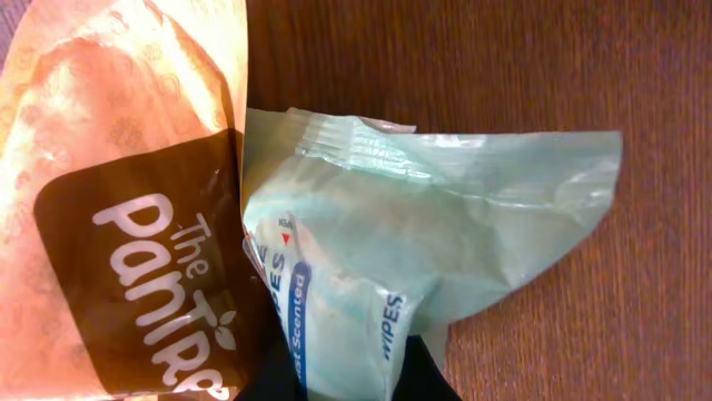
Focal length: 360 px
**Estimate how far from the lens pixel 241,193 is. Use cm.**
around 8.3 centimeters

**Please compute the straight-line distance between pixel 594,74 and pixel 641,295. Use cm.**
around 7.5 centimeters

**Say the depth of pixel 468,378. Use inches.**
around 5.0 inches

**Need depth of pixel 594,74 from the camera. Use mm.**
around 100 millimeters

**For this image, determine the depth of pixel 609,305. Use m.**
around 0.119 meters

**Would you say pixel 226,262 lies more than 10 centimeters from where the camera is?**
no

